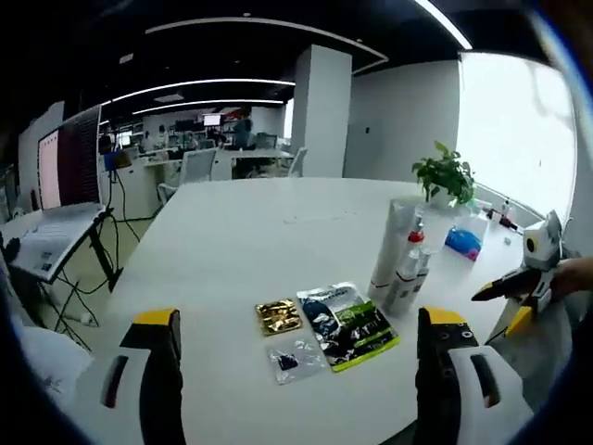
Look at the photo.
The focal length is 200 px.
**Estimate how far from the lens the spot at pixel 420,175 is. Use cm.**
96.4 centimetres

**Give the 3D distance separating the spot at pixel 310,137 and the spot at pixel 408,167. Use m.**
1.576 metres

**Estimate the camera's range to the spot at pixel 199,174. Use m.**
1.679 metres

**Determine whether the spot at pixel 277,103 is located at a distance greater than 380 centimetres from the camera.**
yes

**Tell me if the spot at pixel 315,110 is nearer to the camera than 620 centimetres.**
yes

